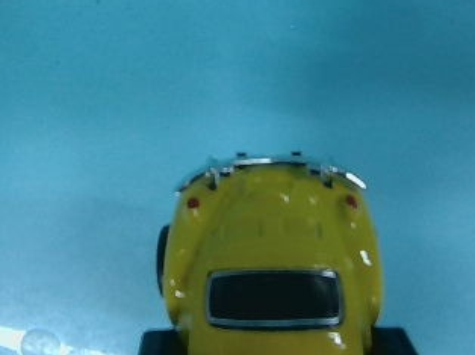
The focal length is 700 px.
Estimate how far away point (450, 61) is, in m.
0.20
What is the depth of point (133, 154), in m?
0.21
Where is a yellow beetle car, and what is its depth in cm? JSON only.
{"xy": [270, 343], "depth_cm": 13.8}
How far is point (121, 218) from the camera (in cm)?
21.3
